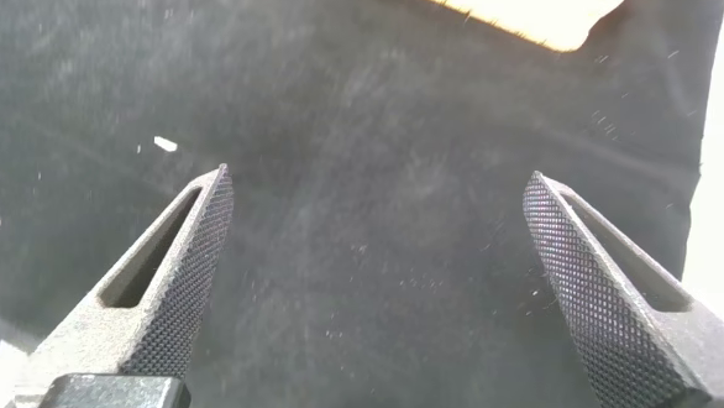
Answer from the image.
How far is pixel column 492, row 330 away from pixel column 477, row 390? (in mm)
51mm
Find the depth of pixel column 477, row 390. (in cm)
34.1cm
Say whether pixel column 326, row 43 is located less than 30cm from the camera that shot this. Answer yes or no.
no
